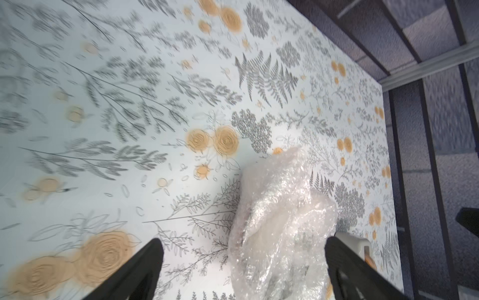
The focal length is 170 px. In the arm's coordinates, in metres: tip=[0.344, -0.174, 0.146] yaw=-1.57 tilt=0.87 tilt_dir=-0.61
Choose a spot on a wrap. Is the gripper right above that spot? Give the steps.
Wrap: pixel (280, 221)
Where the gripper would land: (181, 215)
Offset right in the image ~ 0.086 m
Offset up in the image ~ -0.004 m
Image right, in the arm's axes = (cos(yaw), sin(yaw)) = (cos(-1.57), sin(-1.57)) = (0.001, -1.000)
Image up, in the arm's axes = (-sin(yaw), cos(yaw)) = (1.000, 0.001)
Move = offset right * image right + offset up * image up = 0.086 * (0.001, -1.000) + (-0.004) * (1.000, 0.001) = (-0.004, -0.086) m
New position = tip + move = (0.344, -0.174) + (-0.004, -0.086) = (0.340, -0.260) m
Distance to move = sqrt((-0.004)**2 + (-0.086)**2) = 0.086 m
Lined up (within 0.02 m)? 0.086 >= 0.02, so no
